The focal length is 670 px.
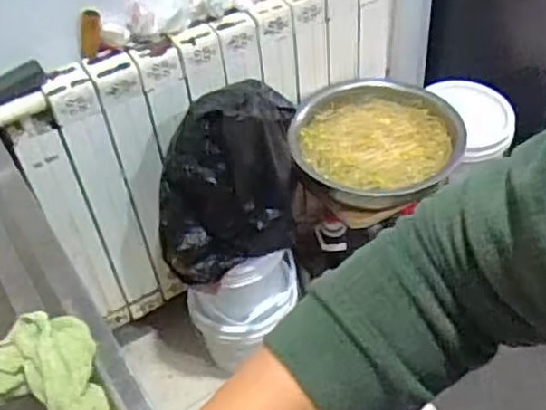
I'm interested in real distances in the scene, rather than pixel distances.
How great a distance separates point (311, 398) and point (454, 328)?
3.70 inches

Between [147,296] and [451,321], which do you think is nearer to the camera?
[451,321]

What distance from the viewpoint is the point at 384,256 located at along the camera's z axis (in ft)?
1.340

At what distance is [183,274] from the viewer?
1.263 meters

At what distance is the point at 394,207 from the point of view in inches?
50.92

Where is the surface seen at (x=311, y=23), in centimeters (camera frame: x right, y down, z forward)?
(7.9, -36.7, 134.0)

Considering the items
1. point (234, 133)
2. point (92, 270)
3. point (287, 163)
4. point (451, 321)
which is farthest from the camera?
point (92, 270)

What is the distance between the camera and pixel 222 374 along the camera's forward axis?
1624mm

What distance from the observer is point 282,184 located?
1.220 meters

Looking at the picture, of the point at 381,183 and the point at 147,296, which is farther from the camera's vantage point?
the point at 147,296

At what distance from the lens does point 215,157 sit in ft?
3.714

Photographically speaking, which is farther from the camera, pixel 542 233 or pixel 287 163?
pixel 287 163

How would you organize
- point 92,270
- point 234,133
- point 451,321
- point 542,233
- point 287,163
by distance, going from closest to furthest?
point 542,233 → point 451,321 → point 234,133 → point 287,163 → point 92,270

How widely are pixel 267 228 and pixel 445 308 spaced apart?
34.14 inches

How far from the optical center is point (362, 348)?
39.6 centimetres

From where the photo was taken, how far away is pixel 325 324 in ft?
1.329

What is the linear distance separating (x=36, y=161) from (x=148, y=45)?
27.7cm

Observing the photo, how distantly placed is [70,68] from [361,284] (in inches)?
34.81

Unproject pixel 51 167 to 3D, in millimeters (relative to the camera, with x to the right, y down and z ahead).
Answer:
(-385, -65, 1190)

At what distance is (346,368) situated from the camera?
1.302ft

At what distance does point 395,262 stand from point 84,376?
1.084ft

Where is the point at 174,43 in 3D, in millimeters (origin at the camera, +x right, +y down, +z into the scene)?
(-178, -292, 1213)

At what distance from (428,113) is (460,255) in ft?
3.614
